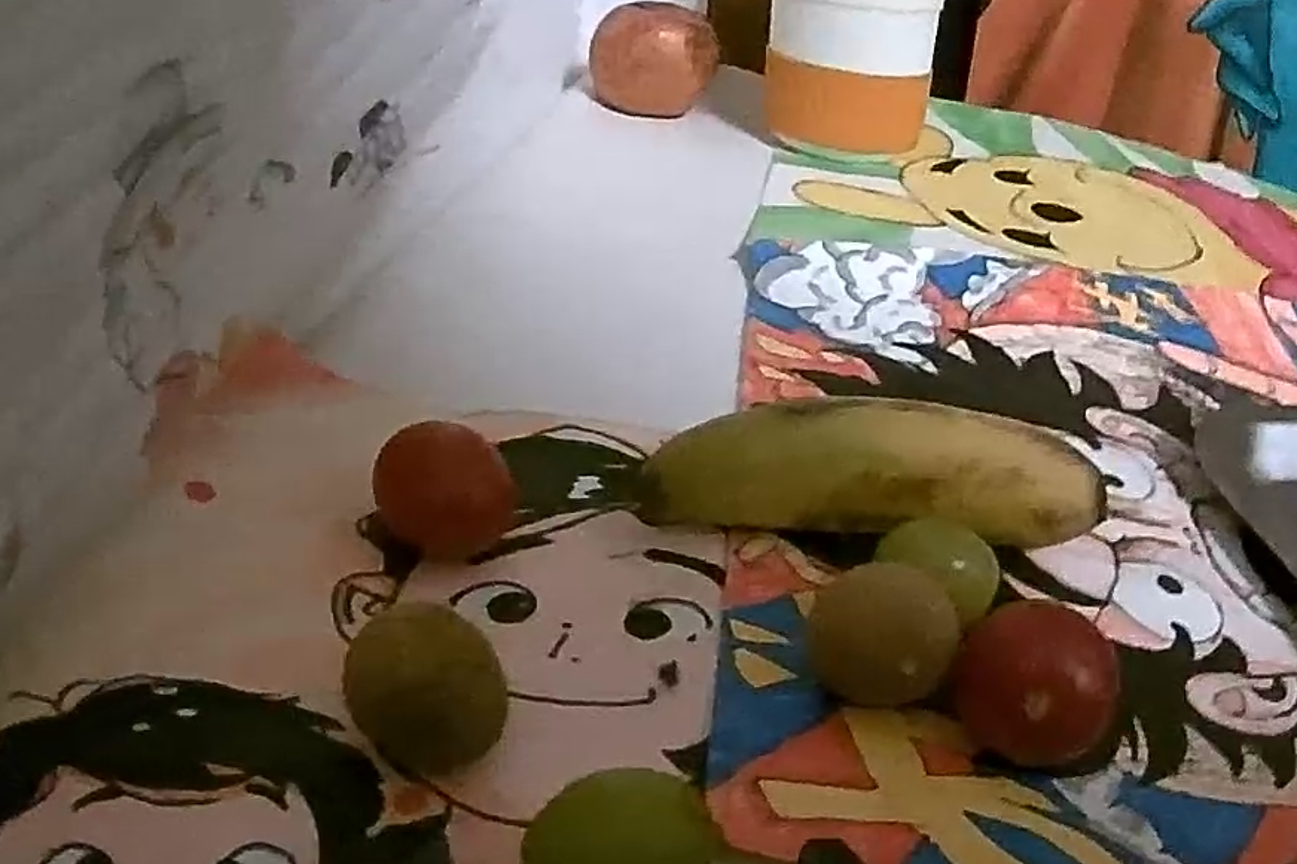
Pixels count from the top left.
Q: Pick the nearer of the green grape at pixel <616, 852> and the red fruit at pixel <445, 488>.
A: the green grape
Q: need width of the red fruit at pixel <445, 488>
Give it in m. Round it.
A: Maybe 0.03 metres.
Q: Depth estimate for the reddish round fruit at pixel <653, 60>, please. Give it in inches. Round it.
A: It's about 19 inches away.
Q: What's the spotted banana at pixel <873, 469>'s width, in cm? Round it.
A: 3 centimetres, roughly.
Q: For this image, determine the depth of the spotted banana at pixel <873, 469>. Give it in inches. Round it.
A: 9 inches or so.
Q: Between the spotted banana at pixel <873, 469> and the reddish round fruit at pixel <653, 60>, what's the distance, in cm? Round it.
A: Looks like 35 centimetres.
